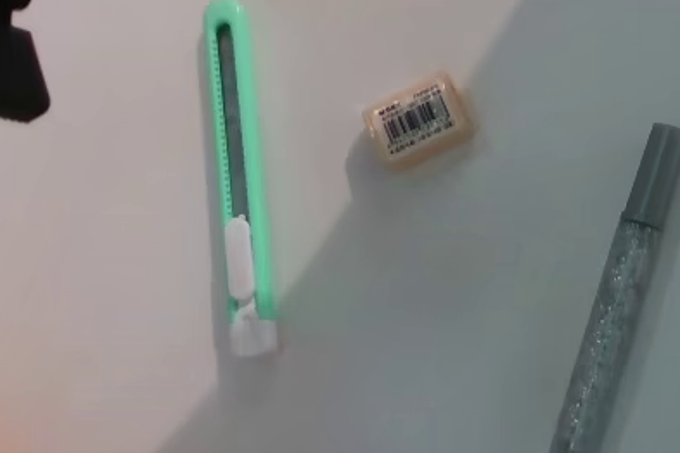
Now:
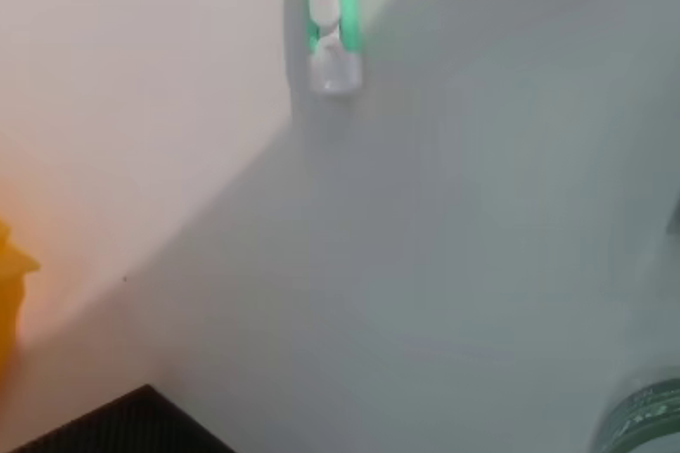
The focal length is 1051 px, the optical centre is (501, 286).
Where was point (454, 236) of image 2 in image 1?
out of view
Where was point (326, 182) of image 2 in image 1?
[248, 436]
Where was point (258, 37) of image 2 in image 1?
[190, 313]
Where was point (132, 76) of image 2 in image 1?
[82, 354]
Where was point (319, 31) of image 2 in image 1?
[237, 304]
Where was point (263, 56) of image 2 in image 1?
[194, 328]
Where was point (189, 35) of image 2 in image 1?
[132, 315]
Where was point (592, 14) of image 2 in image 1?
[471, 275]
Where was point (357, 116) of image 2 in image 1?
[274, 375]
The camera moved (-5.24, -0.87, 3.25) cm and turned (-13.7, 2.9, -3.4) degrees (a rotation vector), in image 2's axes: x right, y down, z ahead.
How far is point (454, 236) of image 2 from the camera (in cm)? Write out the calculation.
Same point in image 1: out of view, so can't triangulate
Estimated depth: about 33.0 cm
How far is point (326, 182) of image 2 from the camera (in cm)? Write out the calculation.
Same point in image 1: (248, 436)
Lens distortion: small
With the camera's turn undone = (248, 436) rotated by (13.7, -2.9, 3.4) degrees = (191, 167)
Disparity in x = 191 - 326 = -135 px
Pixels from centre = 191 - 501 = -310 px
Depth = (focal length * move right - pixels from centre * move ahead) / disparity = (1051 * (-5.24) - (-310) * 3.25) / (-135) = (-5507.24 - (-1007.5)) / (-135) = -4499.74 / (-135) = 33.3 cm
